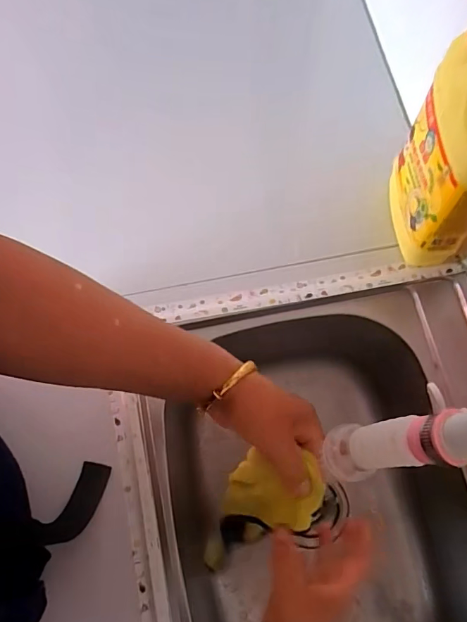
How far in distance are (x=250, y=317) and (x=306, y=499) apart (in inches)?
9.48

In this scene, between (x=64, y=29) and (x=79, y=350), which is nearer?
(x=79, y=350)

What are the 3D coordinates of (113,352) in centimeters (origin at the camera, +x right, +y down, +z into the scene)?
(-8.3, 3.1, 30.2)

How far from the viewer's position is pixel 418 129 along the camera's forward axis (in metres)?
0.487

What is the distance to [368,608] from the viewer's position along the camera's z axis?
21.20 inches

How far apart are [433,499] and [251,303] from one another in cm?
36.3

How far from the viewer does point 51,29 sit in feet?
3.316

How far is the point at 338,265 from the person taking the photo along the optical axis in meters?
0.554

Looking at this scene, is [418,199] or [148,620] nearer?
[148,620]

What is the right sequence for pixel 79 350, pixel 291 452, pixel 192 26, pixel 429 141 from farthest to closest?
pixel 192 26
pixel 429 141
pixel 291 452
pixel 79 350

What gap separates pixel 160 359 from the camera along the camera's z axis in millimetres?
311

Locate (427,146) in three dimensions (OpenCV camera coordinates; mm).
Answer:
(197, -161, 462)

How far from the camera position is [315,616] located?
297 millimetres

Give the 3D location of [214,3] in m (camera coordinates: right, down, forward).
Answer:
(-0.034, -0.571, 0.921)

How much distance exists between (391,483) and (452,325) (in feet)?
0.772

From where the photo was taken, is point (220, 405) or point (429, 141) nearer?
point (220, 405)

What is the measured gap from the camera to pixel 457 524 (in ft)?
1.685

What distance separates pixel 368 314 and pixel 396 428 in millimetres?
300

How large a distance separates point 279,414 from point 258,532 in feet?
0.607

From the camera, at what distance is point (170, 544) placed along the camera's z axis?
428mm

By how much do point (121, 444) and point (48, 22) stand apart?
94.0cm

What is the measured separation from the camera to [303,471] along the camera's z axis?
32.7 cm

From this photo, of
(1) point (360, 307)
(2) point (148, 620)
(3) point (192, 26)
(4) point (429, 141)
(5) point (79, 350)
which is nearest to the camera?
(5) point (79, 350)
